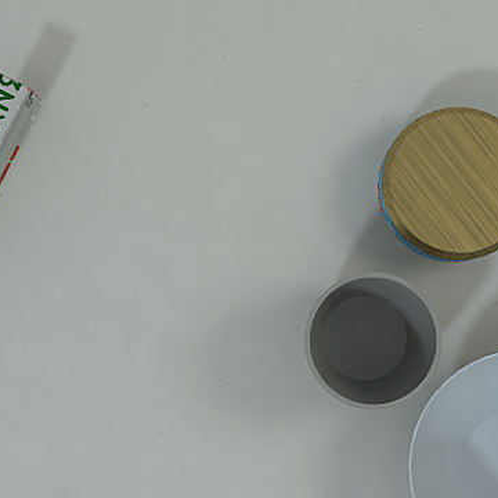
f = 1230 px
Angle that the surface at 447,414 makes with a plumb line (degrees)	38
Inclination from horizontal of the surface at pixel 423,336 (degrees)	82
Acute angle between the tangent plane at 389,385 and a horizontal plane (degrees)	77
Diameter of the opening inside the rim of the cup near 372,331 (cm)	6.6
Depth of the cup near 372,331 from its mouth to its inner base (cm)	6.0
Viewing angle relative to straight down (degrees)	3
